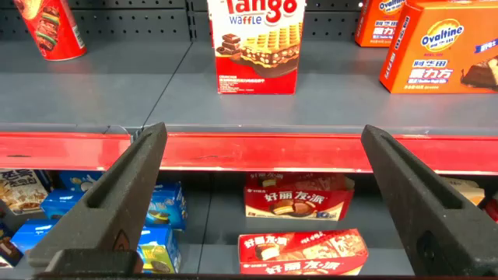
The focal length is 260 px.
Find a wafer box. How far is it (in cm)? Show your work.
Location: (257, 43)
Opposite edges: (213, 47), (299, 47)
Size in pixels = 299 - 213 = 86 px
Physical size ≈ 9.8 cm
Distance from the camera = focal length × physical size / size in pixels = 260 × 9.8 / 86 = 29.6 cm
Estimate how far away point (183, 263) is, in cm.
54.5
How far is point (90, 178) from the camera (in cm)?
58.1
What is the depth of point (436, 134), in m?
0.26
